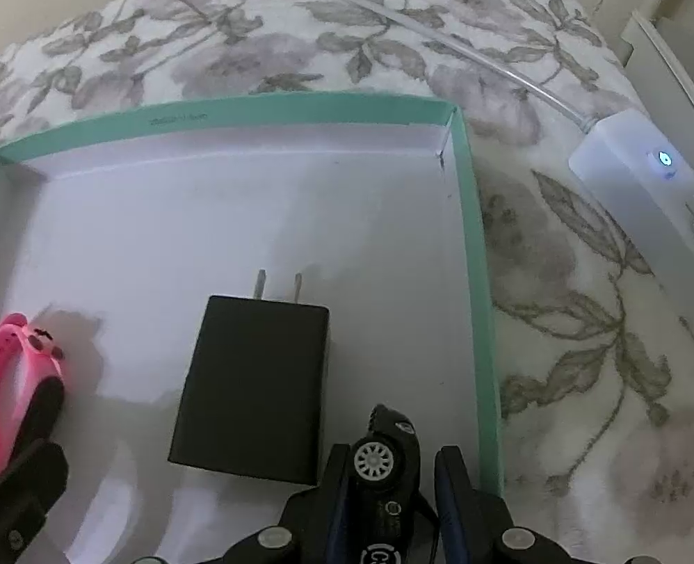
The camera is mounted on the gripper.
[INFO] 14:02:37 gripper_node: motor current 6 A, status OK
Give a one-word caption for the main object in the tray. Charger
Quick sanity check: the spot at pixel <386, 524> more than 120mm out from the camera? Return JSON. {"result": false}
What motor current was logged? 6 A
How far away does the black charger at pixel <251, 384> sit from the point where this was shot in millimeters? Return JSON. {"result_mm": 112}
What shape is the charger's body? A rectangular box
How far back from the lens is the spot at pixel <380, 268> in millimeters? Return JSON. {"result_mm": 157}
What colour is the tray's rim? The tray's rim is green.
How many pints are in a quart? There are two pints in a quart.
